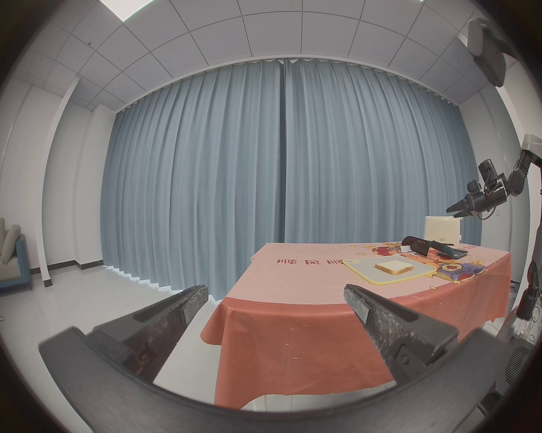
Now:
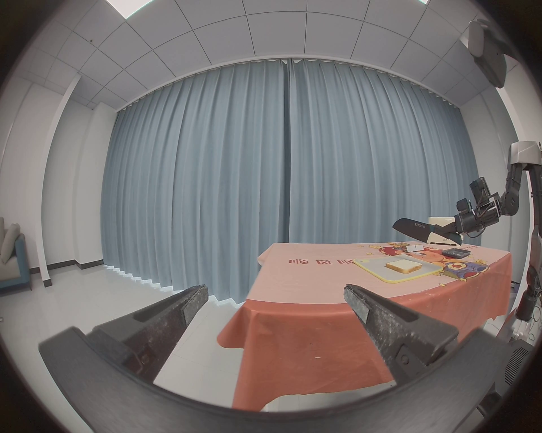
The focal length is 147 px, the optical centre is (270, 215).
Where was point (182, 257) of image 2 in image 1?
[179, 257]
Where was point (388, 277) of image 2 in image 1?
[376, 278]
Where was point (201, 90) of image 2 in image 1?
[198, 92]
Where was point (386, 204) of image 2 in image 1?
[383, 204]
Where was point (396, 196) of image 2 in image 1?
[394, 196]
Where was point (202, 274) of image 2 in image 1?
[199, 274]
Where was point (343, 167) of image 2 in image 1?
[340, 166]
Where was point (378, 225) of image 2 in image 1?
[375, 225]
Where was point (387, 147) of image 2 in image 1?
[384, 146]
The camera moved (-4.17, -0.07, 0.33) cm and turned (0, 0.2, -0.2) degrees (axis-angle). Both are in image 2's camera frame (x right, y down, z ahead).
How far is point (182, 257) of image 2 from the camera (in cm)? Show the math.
Match in image 1: (179, 257)
Lens distortion: too large to triangulate
Depth ≈ 138.3 cm
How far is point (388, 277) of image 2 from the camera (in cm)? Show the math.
Match in image 1: (376, 278)
Lens distortion: too large to triangulate
Depth ≈ 28.8 cm
